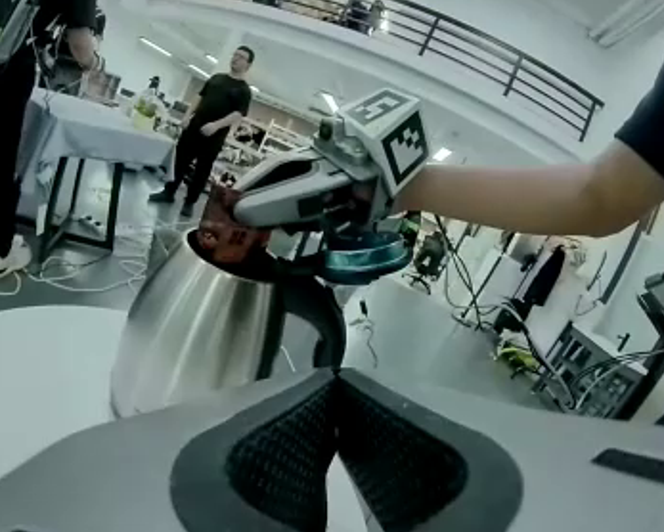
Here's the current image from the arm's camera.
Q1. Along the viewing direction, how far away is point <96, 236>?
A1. 1.59 m

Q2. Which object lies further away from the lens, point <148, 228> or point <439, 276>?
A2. Point <439, 276>

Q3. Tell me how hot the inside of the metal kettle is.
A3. The photo can't show the temperature inside the kettle.

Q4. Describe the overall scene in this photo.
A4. A metal kettle stands on a white surface while an arm reaches in from the right with a hand-held gripper, holding a reddish-brown item over the kettle's opening. The dark ridged fingers of another gripper fill the foreground. Behind them is a bright, cluttered workspace with cables on the floor, a person in dark clothes standing near a covered table, and a railed balcony above.

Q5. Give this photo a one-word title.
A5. Teamwork

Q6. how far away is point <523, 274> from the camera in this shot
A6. 3.89 m

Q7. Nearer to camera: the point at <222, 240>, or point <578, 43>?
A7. The point at <222, 240>

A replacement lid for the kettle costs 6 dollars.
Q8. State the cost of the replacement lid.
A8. 6 dollars

